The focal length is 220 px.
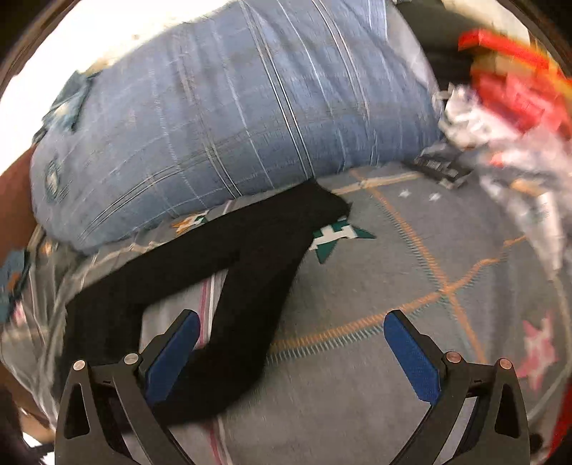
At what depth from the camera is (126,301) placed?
238 millimetres

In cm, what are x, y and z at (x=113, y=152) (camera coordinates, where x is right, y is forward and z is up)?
(-40.3, 34.0, 21.3)

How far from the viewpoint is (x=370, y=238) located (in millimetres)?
235

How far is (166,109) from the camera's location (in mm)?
321

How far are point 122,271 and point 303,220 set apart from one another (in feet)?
1.001

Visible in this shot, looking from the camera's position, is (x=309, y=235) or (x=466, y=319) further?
(x=309, y=235)

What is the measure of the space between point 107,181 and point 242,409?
0.535 m

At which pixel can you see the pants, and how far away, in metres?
(250, 272), 0.228 metres

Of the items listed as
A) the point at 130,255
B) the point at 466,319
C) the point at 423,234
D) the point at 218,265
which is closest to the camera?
the point at 466,319

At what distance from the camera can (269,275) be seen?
22.0 centimetres

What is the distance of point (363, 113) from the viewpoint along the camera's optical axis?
344 millimetres

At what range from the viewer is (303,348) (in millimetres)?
173

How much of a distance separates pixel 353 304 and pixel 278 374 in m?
0.090

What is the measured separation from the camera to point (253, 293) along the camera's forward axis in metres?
0.207

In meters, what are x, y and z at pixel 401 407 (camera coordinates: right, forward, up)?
(0.085, 0.120, -0.124)

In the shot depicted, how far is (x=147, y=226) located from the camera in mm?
438

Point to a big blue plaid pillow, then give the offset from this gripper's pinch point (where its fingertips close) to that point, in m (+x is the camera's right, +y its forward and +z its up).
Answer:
(222, 118), offset (-0.128, 0.210, 0.270)

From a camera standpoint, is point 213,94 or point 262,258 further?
point 213,94
